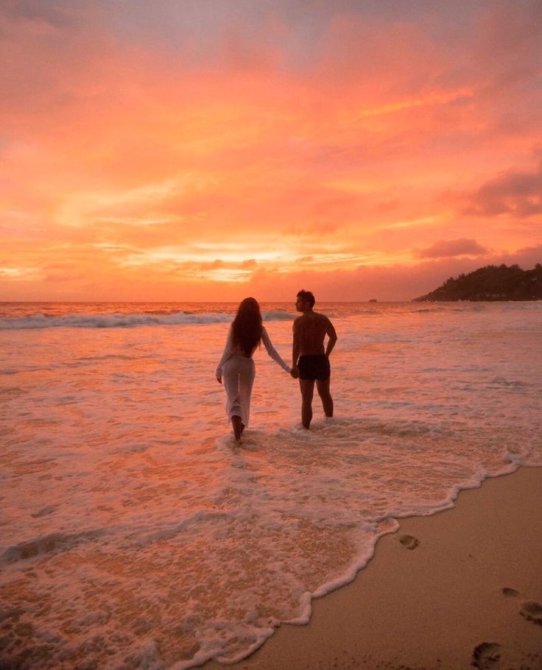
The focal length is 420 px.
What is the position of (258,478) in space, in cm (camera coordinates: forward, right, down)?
(462, -14, 160)

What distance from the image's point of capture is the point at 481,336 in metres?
20.8

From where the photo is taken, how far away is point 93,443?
230 inches

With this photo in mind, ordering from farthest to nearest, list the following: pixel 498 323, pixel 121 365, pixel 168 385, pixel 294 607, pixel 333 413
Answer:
pixel 498 323, pixel 121 365, pixel 168 385, pixel 333 413, pixel 294 607

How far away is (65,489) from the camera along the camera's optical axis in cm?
439

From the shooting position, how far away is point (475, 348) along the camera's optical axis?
15.8 metres

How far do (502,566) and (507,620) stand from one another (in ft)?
1.84

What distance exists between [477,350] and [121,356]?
1295 centimetres

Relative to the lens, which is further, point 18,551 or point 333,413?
point 333,413

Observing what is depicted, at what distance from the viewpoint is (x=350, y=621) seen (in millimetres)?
2500

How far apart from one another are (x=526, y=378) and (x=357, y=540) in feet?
27.7

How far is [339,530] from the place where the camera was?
3529mm

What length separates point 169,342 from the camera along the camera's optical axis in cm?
2027

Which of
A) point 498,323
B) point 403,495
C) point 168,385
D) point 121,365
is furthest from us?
point 498,323

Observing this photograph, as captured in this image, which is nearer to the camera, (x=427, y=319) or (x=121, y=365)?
(x=121, y=365)

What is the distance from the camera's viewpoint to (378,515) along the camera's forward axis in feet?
12.3

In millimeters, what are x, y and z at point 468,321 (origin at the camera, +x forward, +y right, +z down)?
(34125, 16225, -1118)

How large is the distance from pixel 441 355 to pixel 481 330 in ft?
39.5

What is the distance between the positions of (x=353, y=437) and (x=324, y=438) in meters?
0.43

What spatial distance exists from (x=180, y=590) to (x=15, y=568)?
133 centimetres

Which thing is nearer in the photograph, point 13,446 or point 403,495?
point 403,495

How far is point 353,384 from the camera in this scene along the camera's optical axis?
994 cm

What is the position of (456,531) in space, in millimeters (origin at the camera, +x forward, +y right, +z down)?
(3445, 1534, 1626)
